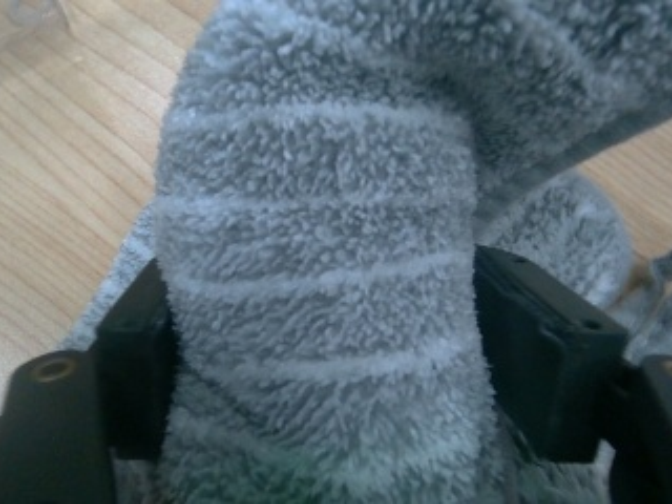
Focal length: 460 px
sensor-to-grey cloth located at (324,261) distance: 0.060 meters
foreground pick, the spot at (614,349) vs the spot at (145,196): the spot at (614,349)
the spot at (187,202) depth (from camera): 0.061 meters
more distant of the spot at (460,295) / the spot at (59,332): the spot at (59,332)
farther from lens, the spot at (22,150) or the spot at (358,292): the spot at (22,150)
